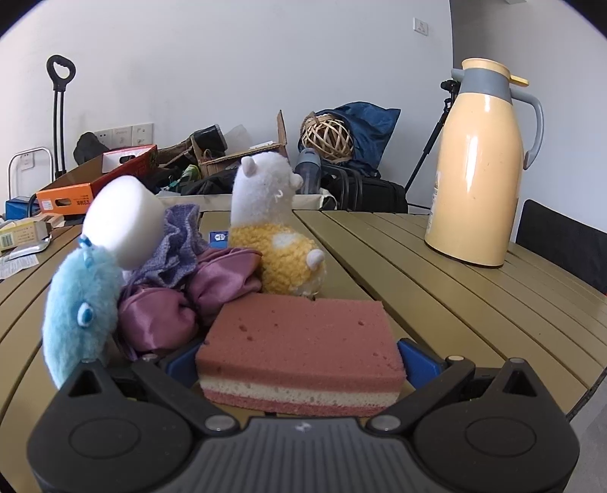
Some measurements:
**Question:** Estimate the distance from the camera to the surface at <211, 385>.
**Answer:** 11.3 centimeters.

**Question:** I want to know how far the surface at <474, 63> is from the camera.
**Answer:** 27.1 centimeters.

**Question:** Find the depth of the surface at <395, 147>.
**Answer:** 116.1 centimeters.

